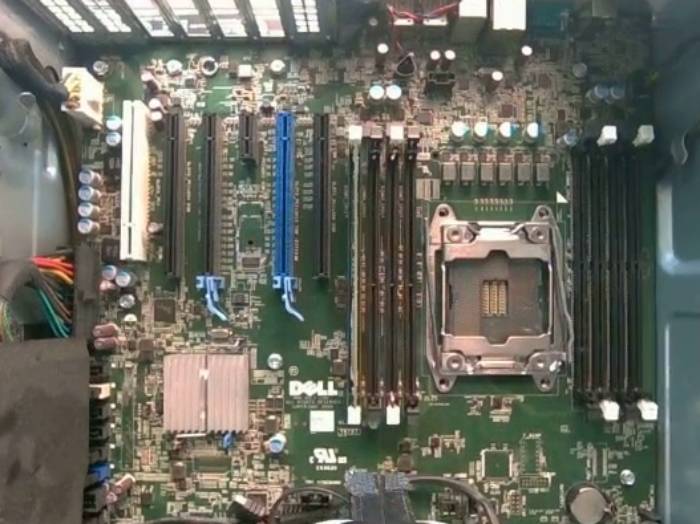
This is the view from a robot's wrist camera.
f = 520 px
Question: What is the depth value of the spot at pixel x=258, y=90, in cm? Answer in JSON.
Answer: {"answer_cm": 30.2}

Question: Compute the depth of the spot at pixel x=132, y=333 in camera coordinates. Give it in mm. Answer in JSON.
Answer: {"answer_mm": 291}

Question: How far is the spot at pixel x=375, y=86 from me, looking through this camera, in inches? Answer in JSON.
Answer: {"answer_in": 11.5}

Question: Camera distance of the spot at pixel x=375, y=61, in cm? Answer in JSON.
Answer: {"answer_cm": 30.0}

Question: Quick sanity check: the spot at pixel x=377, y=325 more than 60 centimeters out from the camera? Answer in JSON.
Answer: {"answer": false}

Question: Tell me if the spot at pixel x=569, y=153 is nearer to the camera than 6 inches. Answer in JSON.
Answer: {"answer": false}

